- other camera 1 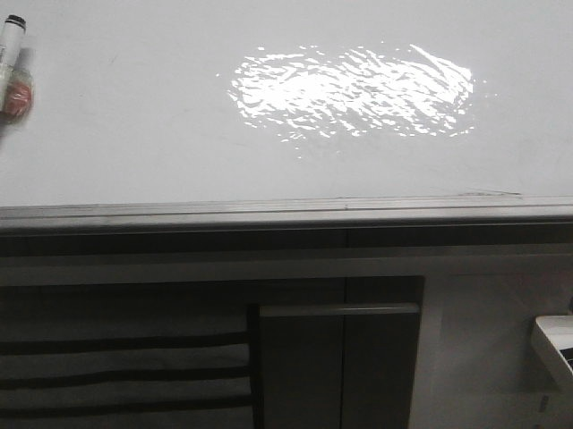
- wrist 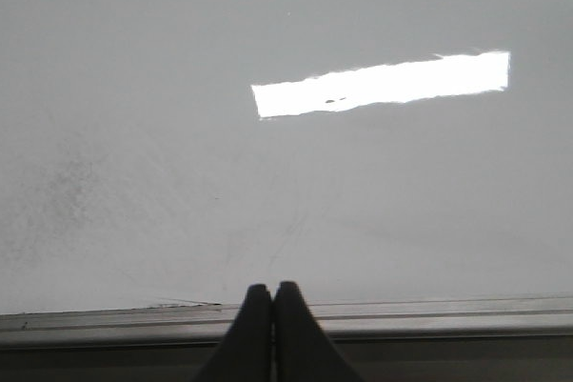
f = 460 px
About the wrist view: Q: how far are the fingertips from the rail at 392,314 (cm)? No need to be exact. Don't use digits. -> Seventeen centimetres.
